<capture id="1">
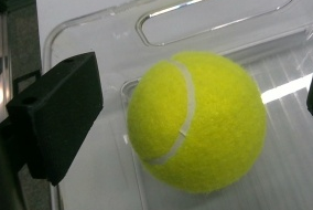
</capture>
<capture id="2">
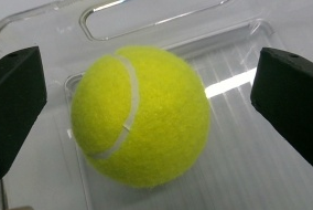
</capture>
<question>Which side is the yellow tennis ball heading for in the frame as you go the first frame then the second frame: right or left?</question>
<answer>Left.</answer>
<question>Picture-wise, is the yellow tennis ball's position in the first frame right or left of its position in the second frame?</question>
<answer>Right.</answer>
